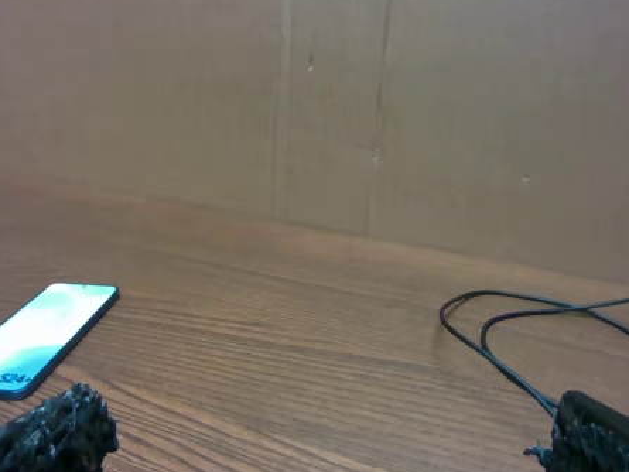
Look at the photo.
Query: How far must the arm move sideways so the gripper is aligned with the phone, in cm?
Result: Left: 26.6 centimeters
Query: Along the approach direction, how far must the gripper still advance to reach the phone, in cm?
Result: About 22.8 centimeters
